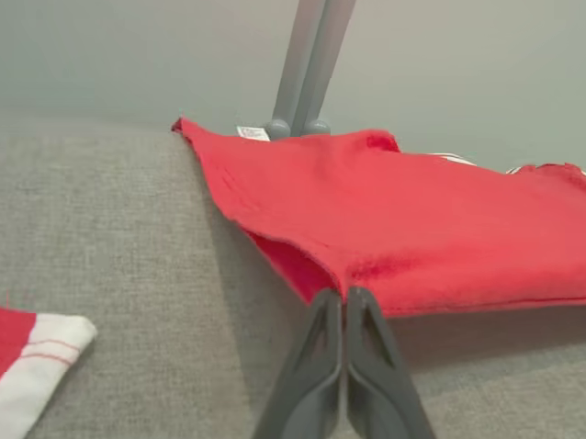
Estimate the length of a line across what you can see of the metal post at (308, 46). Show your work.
True span ≈ 6.6 cm
Edge pixels: (290, 42), (338, 54)
Span in the image = sqrt((338 - 290)^2 + (54 - 42)^2) = 49 px
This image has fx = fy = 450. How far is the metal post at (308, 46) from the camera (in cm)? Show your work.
Depth = focal length * true span / span in the image = 450 * 6.6 / 49 = 60.6 cm
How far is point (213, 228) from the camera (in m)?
0.217
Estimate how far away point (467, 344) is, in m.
0.208
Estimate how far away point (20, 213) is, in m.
0.188
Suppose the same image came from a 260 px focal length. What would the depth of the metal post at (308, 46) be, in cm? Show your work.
Depth = focal length * true span / span in the image = 260 * 6.6 / 49 = 35.0 cm
